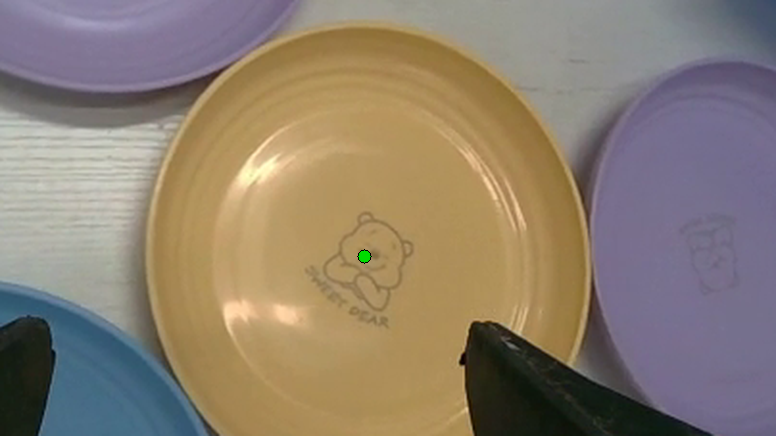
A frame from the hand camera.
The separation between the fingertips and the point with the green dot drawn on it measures 187 mm.
